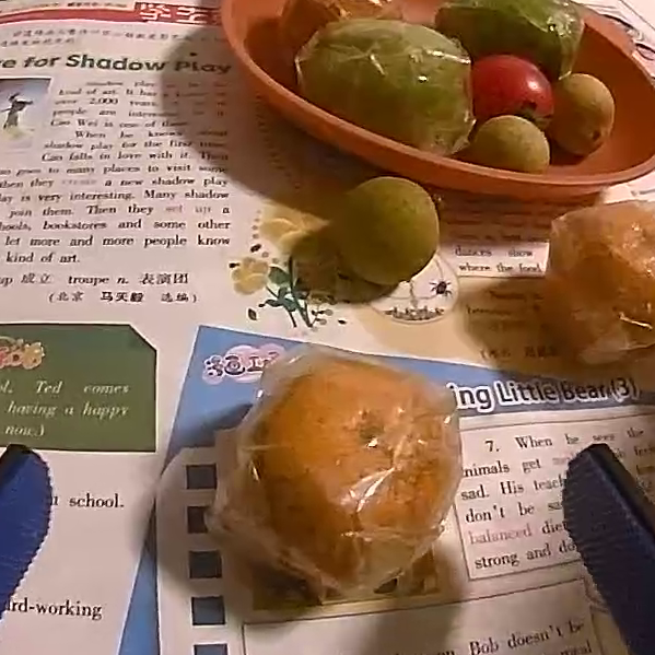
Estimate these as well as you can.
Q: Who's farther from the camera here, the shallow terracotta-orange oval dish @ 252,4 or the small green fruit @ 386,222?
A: the shallow terracotta-orange oval dish
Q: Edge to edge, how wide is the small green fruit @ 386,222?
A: approx. 2.6 cm
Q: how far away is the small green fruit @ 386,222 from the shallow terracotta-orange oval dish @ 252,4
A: approx. 10.9 cm
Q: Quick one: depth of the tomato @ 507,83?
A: approx. 19.9 cm
